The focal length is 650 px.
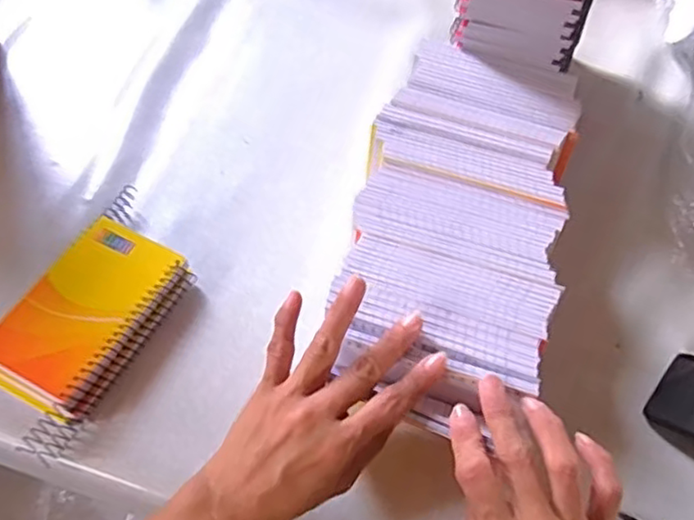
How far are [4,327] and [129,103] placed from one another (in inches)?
10.42

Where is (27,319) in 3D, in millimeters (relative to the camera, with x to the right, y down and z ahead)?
(-221, 41, 444)

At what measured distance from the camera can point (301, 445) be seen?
348mm

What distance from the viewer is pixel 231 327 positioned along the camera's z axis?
47.9 cm

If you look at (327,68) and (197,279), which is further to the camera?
(327,68)

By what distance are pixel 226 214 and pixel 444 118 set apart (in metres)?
0.193

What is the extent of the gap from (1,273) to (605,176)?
499 millimetres

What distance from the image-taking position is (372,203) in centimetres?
44.1

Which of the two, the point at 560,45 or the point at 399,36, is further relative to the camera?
the point at 399,36

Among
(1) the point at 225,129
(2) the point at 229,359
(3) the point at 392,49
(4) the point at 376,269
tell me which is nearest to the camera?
(4) the point at 376,269

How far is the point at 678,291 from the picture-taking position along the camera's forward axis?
1.575ft

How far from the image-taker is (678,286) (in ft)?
1.579

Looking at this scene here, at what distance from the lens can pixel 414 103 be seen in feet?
1.631

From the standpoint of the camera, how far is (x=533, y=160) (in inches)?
18.31

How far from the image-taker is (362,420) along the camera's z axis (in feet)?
1.156

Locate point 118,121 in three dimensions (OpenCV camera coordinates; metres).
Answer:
(-0.215, -0.131, 0.600)

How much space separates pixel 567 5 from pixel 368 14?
0.250 m

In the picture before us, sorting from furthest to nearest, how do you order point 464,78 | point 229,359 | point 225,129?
1. point 225,129
2. point 464,78
3. point 229,359

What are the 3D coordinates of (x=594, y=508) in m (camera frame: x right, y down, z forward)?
(0.130, 0.130, 0.345)

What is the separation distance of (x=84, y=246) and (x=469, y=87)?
1.052 feet

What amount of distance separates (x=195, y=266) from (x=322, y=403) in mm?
200

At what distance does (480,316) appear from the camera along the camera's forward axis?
0.397 m
